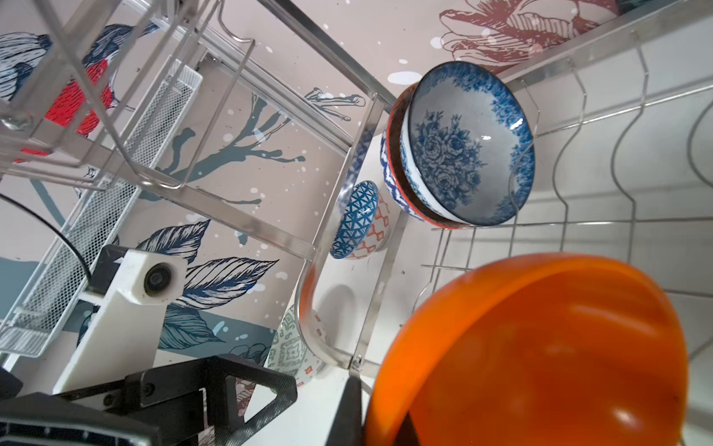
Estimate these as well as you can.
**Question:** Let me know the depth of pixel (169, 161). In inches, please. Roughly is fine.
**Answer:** 23 inches.

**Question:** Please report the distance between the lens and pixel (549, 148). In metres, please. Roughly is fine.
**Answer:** It's 0.27 metres away.

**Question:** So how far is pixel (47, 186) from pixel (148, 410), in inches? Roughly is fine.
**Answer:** Just about 20 inches.

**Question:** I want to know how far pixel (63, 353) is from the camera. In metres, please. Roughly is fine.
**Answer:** I'd estimate 0.50 metres.

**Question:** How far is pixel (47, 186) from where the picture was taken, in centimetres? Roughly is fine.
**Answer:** Looks like 49 centimetres.

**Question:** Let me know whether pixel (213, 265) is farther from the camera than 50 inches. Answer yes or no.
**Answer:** No.

